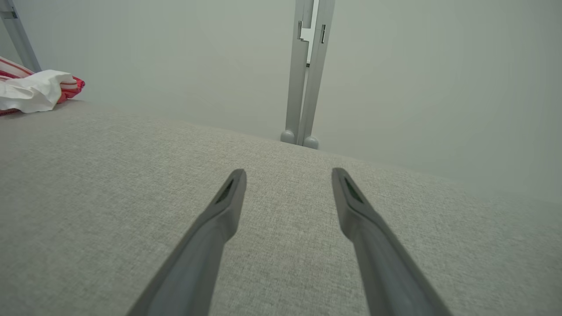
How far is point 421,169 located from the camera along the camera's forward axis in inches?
21.25

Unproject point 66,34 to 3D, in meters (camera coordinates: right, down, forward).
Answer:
(-0.686, -0.394, 0.655)

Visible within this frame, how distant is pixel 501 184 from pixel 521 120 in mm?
163

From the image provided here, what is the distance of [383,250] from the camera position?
66mm

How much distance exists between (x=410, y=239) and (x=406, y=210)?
3.7 centimetres

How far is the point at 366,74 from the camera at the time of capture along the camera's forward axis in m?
0.474

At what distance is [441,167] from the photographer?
1.715 ft

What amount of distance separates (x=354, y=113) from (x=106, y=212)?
1.635ft

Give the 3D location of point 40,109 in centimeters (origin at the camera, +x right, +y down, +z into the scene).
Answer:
(-36.9, -7.3, 31.5)

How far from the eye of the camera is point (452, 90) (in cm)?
44.0

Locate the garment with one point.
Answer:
(35, 90)

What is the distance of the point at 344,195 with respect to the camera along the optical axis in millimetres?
89

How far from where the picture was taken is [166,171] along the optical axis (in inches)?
8.32

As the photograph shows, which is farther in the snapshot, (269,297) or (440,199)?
(440,199)

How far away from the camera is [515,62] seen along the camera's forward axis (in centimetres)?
38.6

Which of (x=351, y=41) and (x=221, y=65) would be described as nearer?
(x=351, y=41)

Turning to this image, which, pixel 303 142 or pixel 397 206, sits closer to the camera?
pixel 397 206

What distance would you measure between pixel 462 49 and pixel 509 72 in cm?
10.2
